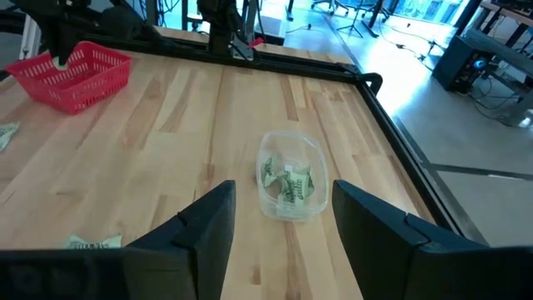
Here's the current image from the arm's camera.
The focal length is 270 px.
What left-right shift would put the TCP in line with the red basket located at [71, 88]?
left 30.8 cm

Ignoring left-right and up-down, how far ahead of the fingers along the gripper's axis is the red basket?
32.3 cm

